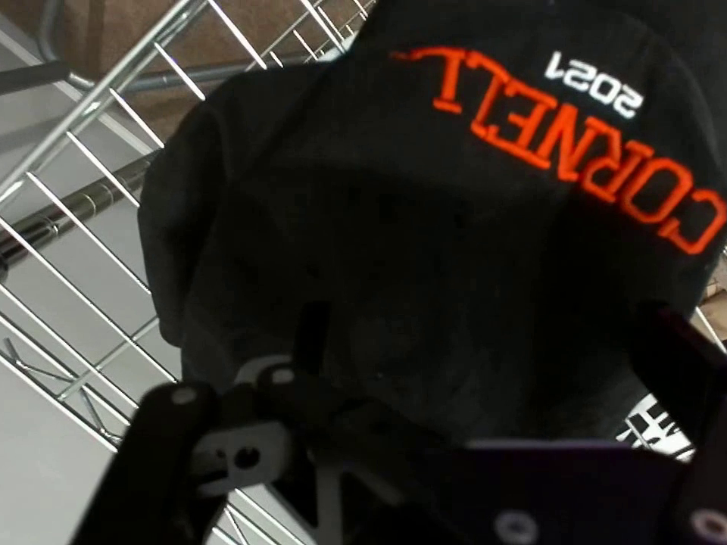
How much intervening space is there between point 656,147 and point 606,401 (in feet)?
0.265

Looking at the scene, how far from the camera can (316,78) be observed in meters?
0.190

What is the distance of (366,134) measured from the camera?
0.175m

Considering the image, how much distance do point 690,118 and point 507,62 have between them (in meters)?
0.058

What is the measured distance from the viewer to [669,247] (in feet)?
0.544

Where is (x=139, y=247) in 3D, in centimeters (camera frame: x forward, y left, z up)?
(96.9, 38.4, 4.2)

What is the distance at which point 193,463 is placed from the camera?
3.79 inches

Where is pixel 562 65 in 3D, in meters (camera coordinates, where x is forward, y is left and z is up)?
(0.164, -0.059, 0.062)

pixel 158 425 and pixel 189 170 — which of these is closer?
pixel 158 425

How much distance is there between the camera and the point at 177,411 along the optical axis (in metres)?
0.104

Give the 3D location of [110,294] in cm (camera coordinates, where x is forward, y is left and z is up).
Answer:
(84.0, 37.5, -3.2)

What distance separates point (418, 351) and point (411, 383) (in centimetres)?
1.1

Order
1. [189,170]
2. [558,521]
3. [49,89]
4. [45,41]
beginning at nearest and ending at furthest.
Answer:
[558,521] → [189,170] → [45,41] → [49,89]

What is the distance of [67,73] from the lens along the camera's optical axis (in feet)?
2.932

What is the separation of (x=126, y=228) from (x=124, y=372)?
351 mm

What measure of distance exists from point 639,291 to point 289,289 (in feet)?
0.369

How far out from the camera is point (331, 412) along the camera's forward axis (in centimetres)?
9.7

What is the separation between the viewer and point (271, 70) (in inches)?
8.05

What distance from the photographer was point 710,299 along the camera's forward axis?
0.578 metres

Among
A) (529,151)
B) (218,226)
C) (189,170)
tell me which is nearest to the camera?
(529,151)

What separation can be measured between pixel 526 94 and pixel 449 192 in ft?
0.122

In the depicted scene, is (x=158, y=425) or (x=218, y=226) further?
(x=218, y=226)

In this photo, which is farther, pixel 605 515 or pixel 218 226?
pixel 218 226
